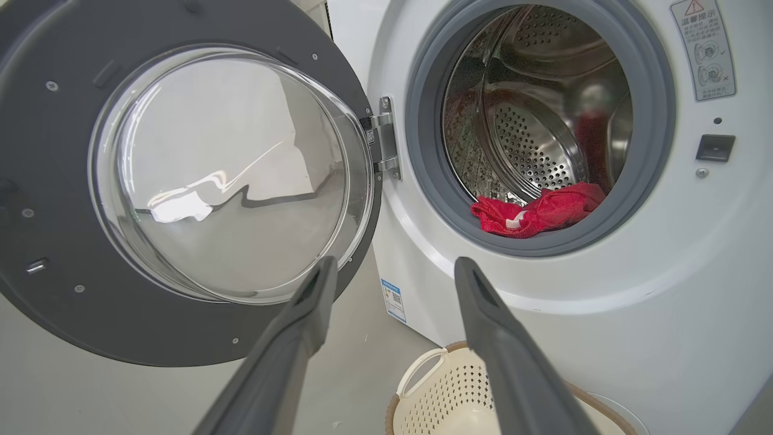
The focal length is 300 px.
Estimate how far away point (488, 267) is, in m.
0.476
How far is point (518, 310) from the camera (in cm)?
44.2
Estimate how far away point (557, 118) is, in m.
0.634
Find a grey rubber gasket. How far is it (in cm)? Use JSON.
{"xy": [613, 17], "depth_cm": 24.9}
